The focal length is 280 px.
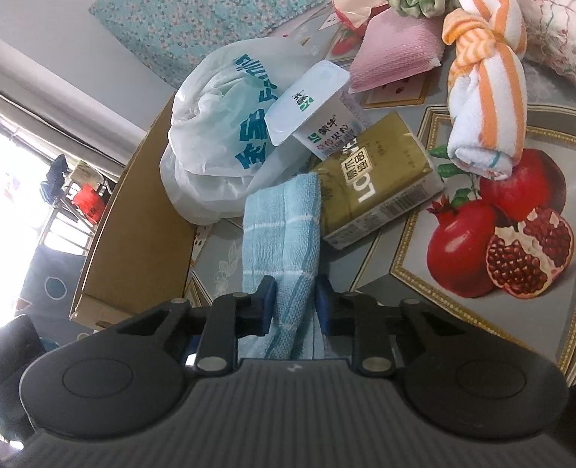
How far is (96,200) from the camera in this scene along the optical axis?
72.11 inches

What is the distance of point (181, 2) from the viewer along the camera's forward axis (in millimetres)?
1209

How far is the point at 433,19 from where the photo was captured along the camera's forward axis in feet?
0.464

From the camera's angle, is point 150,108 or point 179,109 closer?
point 179,109

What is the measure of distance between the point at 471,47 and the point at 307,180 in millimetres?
118

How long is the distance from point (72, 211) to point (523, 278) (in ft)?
9.187

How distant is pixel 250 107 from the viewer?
0.673 feet

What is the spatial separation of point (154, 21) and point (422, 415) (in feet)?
6.865

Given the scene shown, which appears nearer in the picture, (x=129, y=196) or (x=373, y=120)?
(x=373, y=120)

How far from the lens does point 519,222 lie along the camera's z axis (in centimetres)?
9.1

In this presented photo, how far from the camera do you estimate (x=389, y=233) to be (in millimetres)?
148

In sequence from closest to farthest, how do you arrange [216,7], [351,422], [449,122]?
[351,422] < [449,122] < [216,7]

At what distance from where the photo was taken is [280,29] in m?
1.426

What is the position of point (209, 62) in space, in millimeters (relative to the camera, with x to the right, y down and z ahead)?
(-89, -188, 260)

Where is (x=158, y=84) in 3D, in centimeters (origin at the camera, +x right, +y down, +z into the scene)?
(-92.1, -103.5, 161.8)

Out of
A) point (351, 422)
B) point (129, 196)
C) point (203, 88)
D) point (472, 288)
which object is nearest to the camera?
point (351, 422)

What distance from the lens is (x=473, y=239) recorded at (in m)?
0.107

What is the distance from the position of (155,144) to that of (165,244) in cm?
14.8

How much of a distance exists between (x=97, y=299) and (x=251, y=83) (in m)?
0.254

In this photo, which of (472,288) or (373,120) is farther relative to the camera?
(373,120)

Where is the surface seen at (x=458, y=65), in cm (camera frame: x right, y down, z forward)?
(8.9, -8.7, 10.7)

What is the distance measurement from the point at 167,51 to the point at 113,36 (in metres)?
0.486

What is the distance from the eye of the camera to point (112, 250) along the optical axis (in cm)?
26.2
